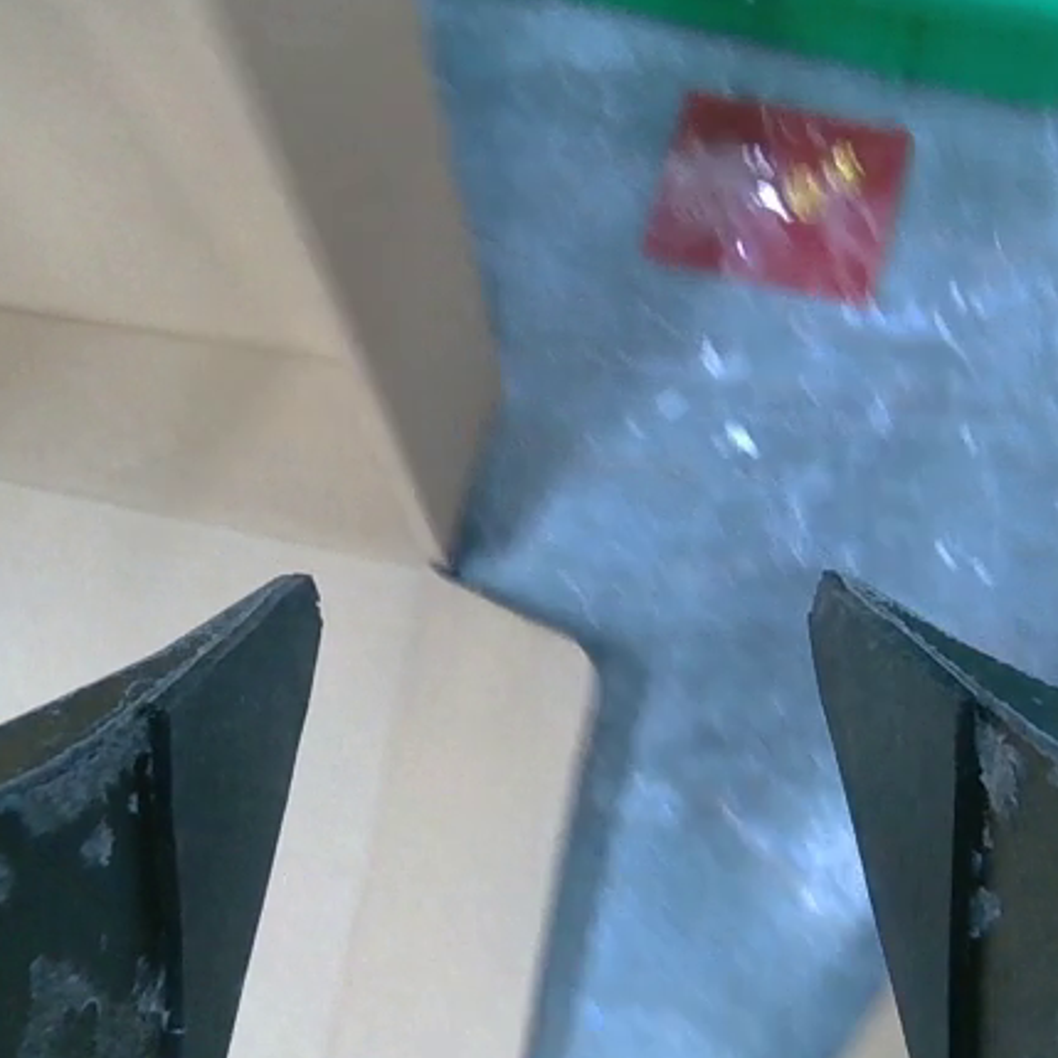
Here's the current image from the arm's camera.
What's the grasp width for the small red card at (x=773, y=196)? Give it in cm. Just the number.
7.1
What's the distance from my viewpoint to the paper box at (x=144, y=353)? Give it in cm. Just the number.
31.9
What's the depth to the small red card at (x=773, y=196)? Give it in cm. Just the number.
29.2
